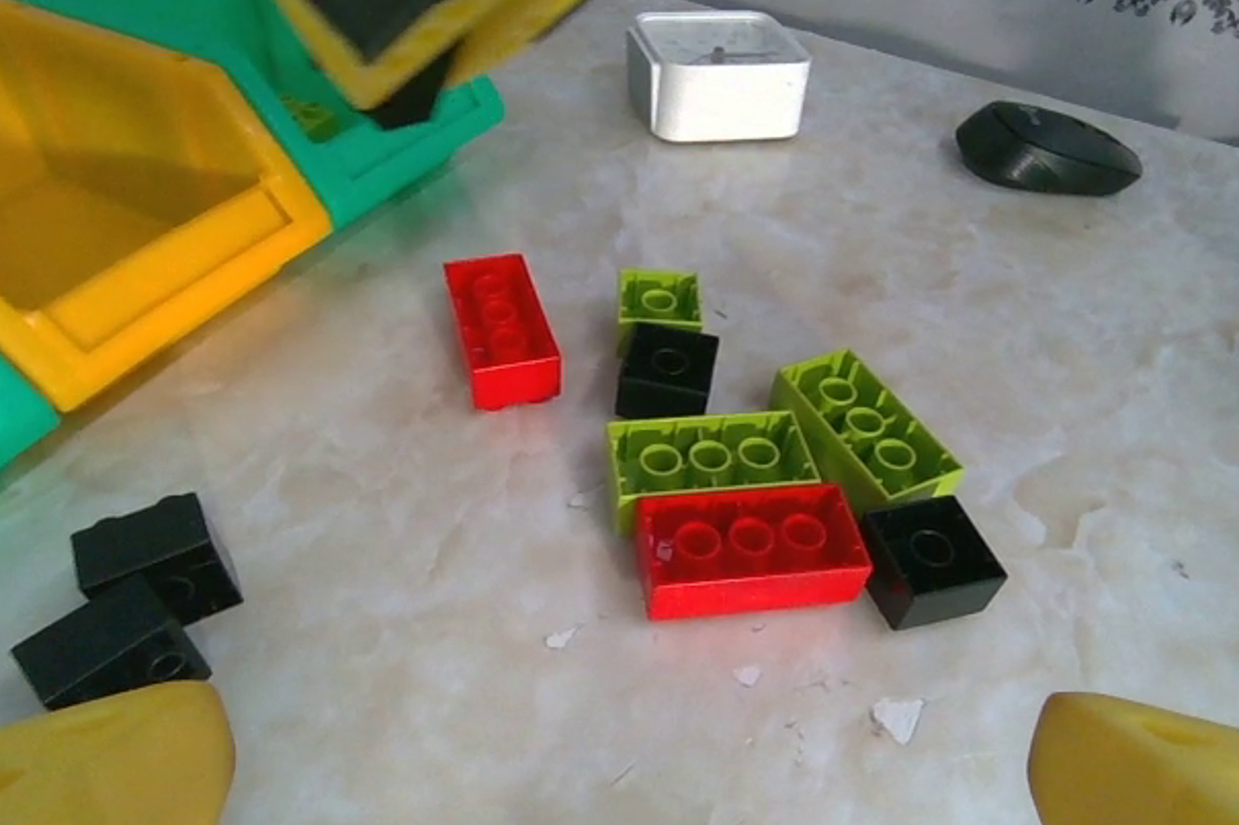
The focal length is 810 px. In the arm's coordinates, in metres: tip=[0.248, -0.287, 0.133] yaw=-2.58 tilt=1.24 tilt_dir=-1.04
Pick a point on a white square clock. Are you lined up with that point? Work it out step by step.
White square clock: pixel (719, 76)
Spot straight below the gripper: below the image
Error right in the image ~ 0.052 m
Error up in the image ~ 0.381 m
Image right, in the arm's axes = (cos(yaw), sin(yaw)) = (cos(-2.58), sin(-2.58)) = (-0.846, -0.533)
Image up, in the arm's axes = (-sin(yaw), cos(yaw)) = (0.533, -0.846)
Move = error right * image right + error up * image up = 0.052 * (-0.846, -0.533) + 0.381 * (0.533, -0.846) = (0.159, -0.350) m
New position = tip + move = (0.248, -0.287) + (0.159, -0.350) = (0.407, -0.637) m
Distance to move = sqrt(0.159**2 + (-0.350)**2) = 0.384 m
Lined up (within 0.02 m)? 0.384 >= 0.02, so no
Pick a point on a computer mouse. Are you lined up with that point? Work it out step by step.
Computer mouse: pixel (1047, 144)
Spot straight below the gripper: below the image
Error right in the image ~ 0.223 m
Error up in the image ~ 0.357 m
Image right, in the arm's axes = (cos(yaw), sin(yaw)) = (cos(-2.58), sin(-2.58)) = (-0.846, -0.533)
Image up, in the arm's axes = (-sin(yaw), cos(yaw)) = (0.533, -0.846)
Move = error right * image right + error up * image up = 0.223 * (-0.846, -0.533) + 0.357 * (0.533, -0.846) = (0.002, -0.421) m
New position = tip + move = (0.248, -0.287) + (0.002, -0.421) = (0.250, -0.708) m
Distance to move = sqrt(0.002**2 + (-0.421)**2) = 0.421 m
Lined up (within 0.02 m)? 0.421 >= 0.02, so no
